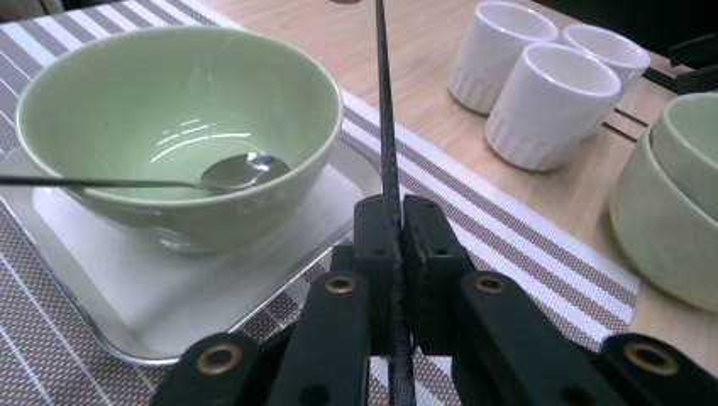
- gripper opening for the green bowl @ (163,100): 11cm
